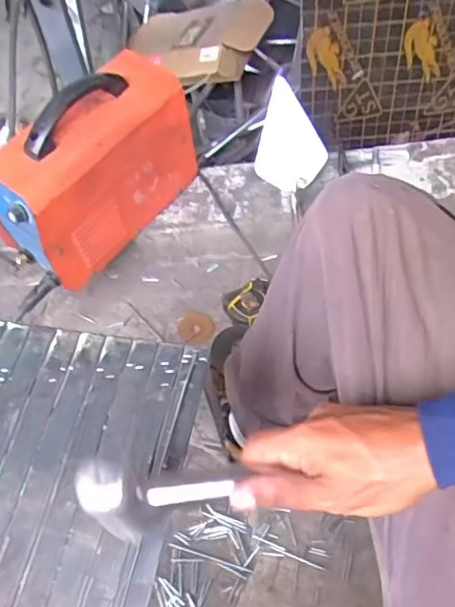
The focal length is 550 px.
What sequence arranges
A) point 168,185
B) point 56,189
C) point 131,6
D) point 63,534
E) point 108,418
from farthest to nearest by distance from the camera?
point 131,6 > point 168,185 > point 56,189 > point 108,418 > point 63,534

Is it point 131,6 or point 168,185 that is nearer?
point 168,185

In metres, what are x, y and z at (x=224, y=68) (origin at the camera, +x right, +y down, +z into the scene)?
(-0.007, -0.541, 1.327)

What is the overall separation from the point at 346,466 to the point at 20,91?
1.761 metres

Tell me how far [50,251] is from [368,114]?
0.655m

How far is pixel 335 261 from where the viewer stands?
0.459 m

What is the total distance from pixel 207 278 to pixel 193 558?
0.491 m

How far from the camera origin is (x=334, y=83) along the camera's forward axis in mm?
1034

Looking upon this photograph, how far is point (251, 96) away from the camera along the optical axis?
1703 millimetres

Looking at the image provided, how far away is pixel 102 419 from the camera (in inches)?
18.50

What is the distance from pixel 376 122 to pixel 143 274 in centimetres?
53.6

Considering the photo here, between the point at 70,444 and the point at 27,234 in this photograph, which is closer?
the point at 70,444

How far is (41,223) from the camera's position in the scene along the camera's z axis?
776 millimetres

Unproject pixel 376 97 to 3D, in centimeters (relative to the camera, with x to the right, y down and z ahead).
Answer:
(27.8, -38.2, 105.5)

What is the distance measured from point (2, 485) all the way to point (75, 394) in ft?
0.313

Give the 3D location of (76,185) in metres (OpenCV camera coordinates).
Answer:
(-0.214, -0.166, 0.804)

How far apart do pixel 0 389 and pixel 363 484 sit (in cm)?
33.8

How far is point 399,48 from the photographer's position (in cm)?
101.2

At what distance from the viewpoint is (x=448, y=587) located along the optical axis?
33.5 centimetres

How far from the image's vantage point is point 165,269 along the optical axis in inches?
40.47

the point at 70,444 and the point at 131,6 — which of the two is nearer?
the point at 70,444

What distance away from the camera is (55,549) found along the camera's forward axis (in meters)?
0.415

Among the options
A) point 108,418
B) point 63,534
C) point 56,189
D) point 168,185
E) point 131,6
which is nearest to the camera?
point 63,534
